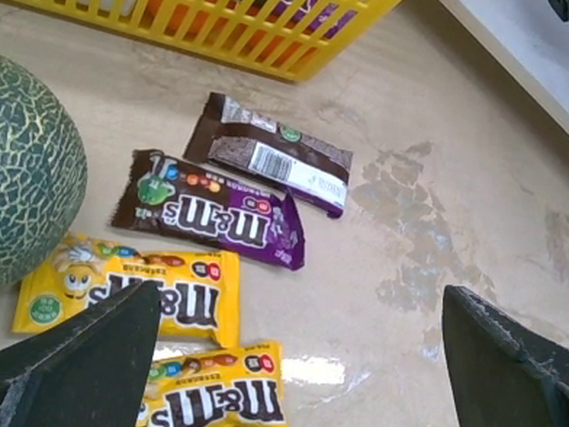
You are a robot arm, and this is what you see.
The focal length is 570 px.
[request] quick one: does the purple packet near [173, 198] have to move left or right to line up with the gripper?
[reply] right
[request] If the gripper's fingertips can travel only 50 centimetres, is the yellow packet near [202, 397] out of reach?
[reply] no
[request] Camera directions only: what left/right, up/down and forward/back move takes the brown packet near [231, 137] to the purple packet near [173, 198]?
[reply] left: 3.1 centimetres / down: 4.5 centimetres / back: 4.4 centimetres
